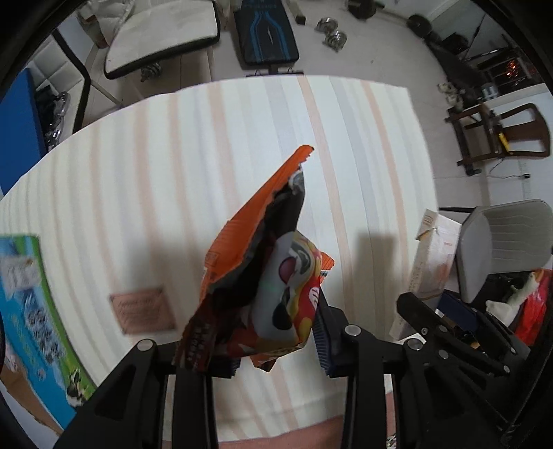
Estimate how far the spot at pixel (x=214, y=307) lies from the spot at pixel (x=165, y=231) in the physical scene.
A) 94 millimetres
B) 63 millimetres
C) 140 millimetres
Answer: C)
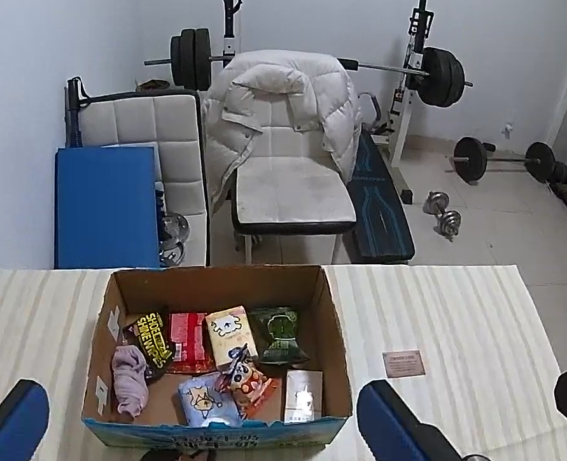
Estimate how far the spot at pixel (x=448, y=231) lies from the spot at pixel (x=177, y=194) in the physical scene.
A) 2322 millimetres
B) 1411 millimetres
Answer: B)
